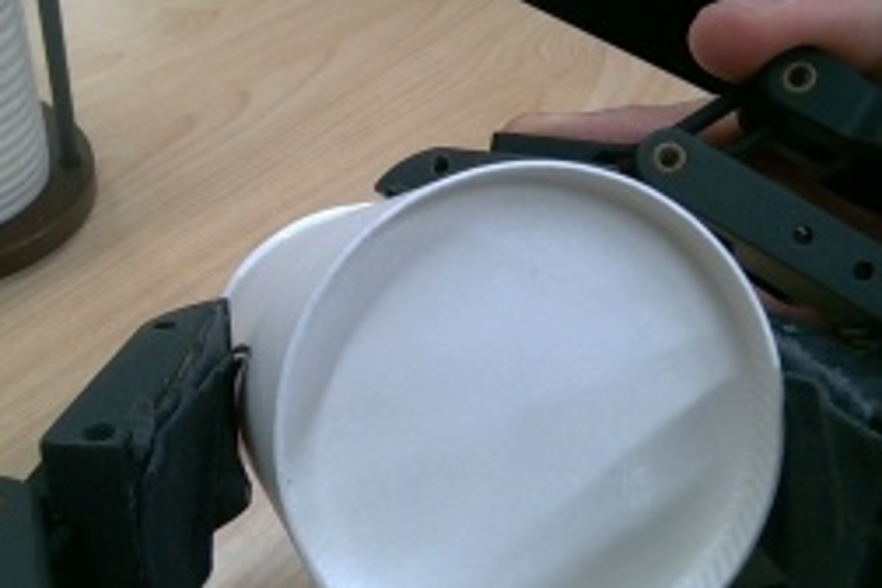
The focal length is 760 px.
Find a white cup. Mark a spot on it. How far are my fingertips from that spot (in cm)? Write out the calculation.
Where the fingertips would meet: pixel (460, 393), depth ~ 11.4 cm
White cup: pixel (512, 386), depth ~ 8.7 cm
Ahead = object depth - fingertip depth = 8.7 - 11.4 = -2.7 cm
Right of the fingertips ~ 0.4 cm
Down from the fingertips ~ -0.2 cm
Distance = sqrt(ahead**2 + right**2 + down**2) = sqrt((-2.7)**2 + 0.4**2 + (-0.2)**2) = 2.7 cm
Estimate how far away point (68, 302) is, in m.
0.251
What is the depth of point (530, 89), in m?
0.404
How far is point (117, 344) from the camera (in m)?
0.244
